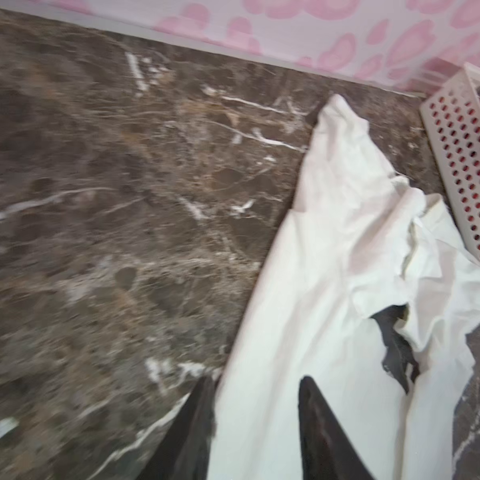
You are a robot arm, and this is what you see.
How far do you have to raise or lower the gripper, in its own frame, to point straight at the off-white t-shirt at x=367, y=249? down by 67 mm
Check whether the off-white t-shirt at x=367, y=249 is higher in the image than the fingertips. yes
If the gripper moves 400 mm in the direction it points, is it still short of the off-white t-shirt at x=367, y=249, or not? no
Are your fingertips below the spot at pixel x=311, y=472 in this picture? no
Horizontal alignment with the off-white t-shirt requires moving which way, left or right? right
